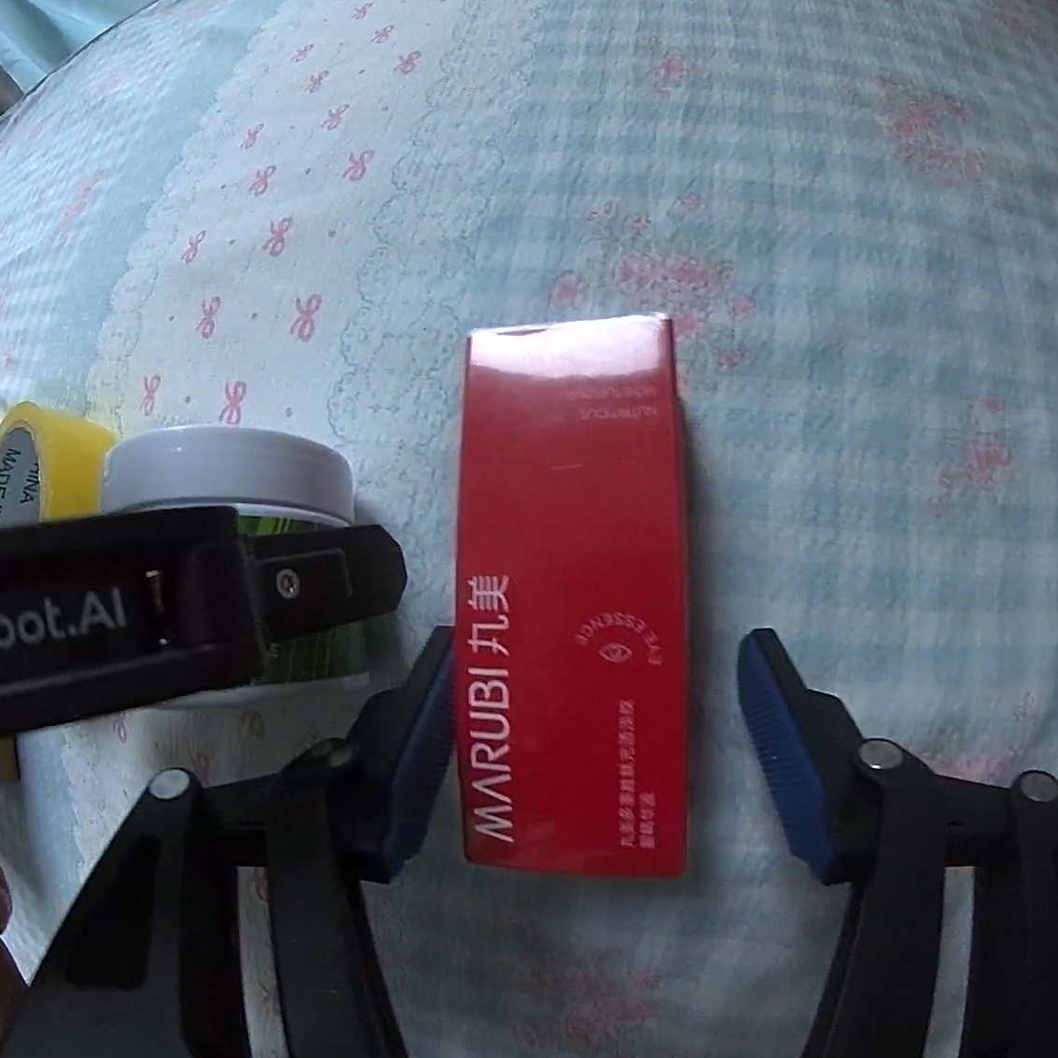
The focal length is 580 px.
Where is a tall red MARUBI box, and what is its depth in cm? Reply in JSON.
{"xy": [570, 683], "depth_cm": 9.4}
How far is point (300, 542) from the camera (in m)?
0.103
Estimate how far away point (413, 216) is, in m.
0.160
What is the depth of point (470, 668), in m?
0.096
